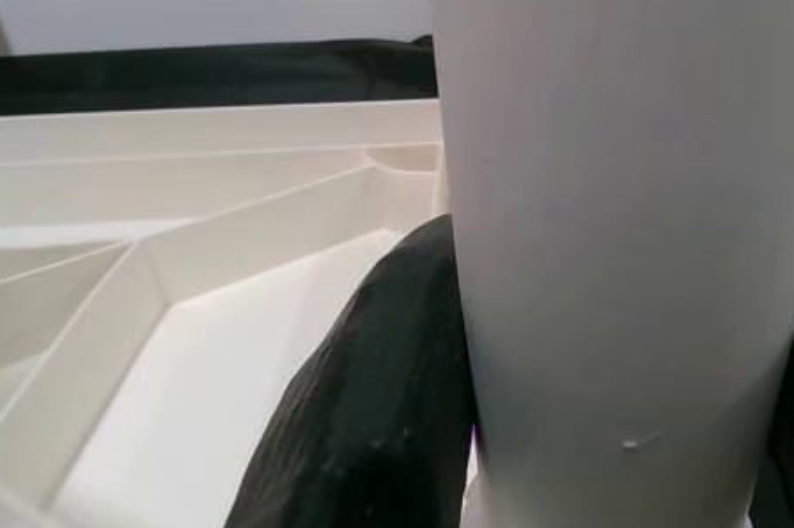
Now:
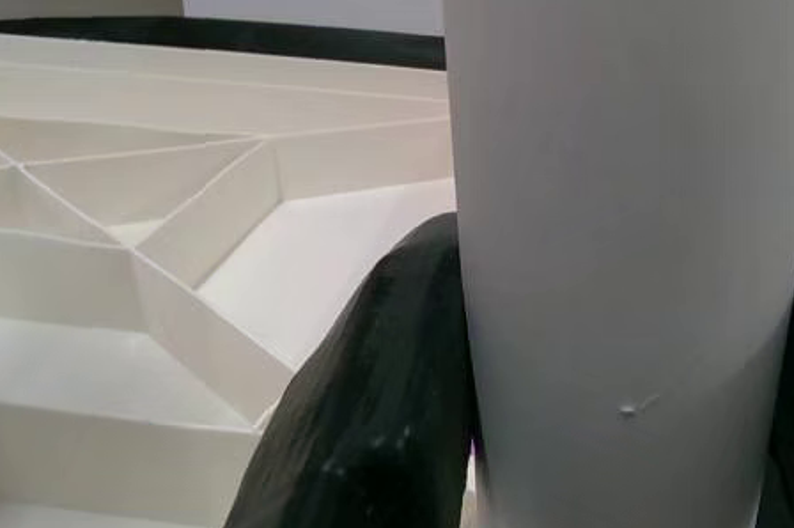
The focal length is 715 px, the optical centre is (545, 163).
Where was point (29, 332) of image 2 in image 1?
out of view
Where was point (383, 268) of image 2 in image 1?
on the gripper
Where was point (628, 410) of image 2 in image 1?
moved
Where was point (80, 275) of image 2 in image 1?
out of view
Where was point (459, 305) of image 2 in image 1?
on the gripper
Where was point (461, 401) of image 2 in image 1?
on the gripper
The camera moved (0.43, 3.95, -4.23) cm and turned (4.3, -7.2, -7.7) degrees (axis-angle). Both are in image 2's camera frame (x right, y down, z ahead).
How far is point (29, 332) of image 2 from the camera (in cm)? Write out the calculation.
In image 1: out of view, so can't triangulate
Depth ≈ 21.5 cm
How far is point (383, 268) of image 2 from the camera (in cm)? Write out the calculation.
In image 1: it moves with the camera, so can't triangulate
Depth ≈ 7.4 cm
